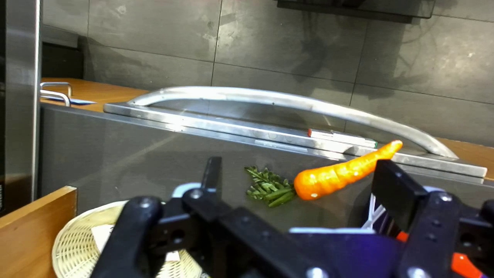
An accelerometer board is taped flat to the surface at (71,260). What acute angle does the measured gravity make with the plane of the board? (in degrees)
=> 34 deg
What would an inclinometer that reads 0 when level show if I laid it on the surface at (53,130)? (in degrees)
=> 0 deg
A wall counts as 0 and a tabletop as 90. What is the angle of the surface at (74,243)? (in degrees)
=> 36 deg
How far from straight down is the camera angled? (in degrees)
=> 14 deg
